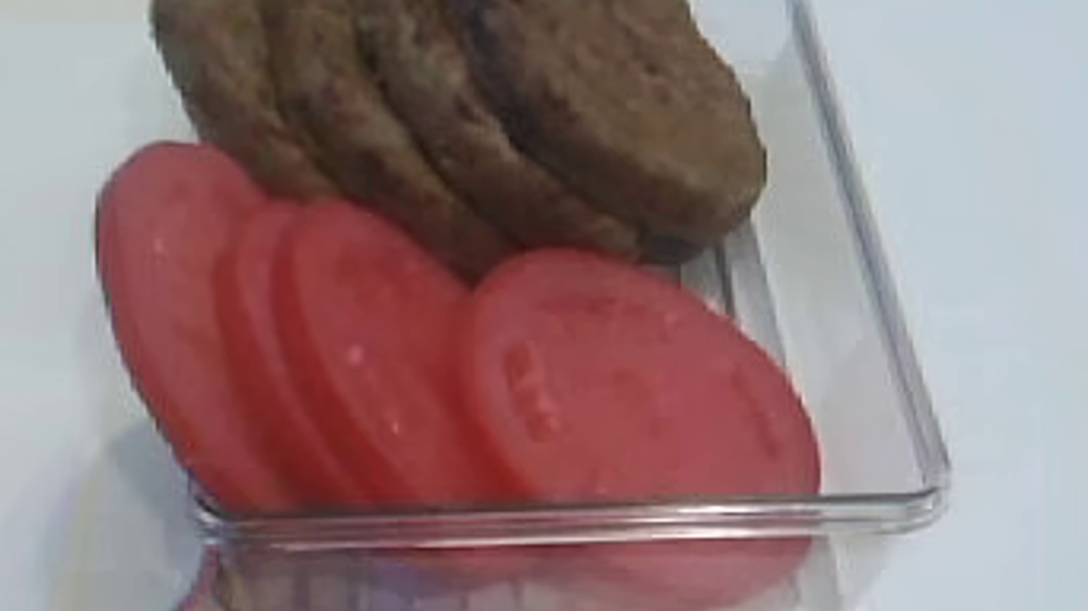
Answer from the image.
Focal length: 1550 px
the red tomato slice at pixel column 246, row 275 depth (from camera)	11.0in
